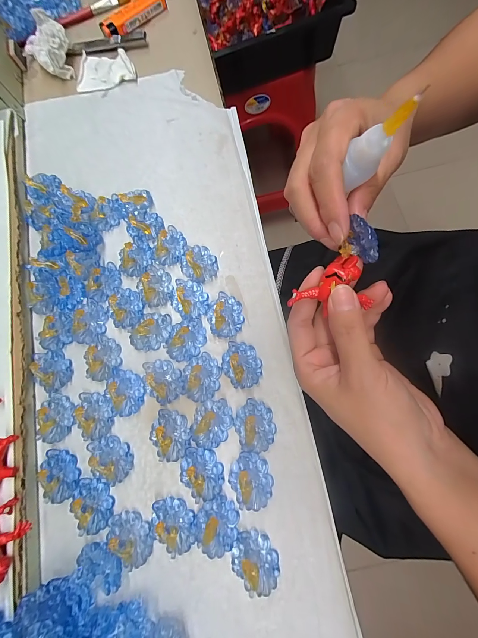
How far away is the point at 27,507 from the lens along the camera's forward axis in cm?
20.1

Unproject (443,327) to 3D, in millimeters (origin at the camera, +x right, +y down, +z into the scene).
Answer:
(161, 7, 214)

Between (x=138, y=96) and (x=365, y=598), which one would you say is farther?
(x=365, y=598)

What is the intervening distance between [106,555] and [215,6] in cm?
86.2

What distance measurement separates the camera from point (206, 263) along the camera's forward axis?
24.3cm

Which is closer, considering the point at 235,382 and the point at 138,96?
the point at 235,382

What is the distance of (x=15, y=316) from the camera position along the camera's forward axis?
0.230m

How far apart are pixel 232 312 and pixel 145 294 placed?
7.8 cm

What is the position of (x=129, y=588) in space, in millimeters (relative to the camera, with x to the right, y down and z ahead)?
(-78, 191, 193)

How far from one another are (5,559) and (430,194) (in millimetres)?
808

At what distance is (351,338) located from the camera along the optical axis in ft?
0.493

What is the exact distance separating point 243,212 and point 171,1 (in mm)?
298

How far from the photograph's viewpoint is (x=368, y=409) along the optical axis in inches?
5.81

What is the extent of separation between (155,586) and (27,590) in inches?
3.37

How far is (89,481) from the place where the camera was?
209 millimetres

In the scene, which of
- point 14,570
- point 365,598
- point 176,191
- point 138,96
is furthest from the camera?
point 365,598

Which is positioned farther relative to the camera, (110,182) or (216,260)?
(110,182)

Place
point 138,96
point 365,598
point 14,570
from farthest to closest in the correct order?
point 365,598 → point 138,96 → point 14,570

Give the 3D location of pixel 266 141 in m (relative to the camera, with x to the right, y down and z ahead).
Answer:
(0.106, -0.690, 1.053)

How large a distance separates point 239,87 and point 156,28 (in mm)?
311

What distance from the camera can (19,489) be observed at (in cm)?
20.0

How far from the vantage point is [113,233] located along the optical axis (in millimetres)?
261

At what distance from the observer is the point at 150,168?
0.900ft
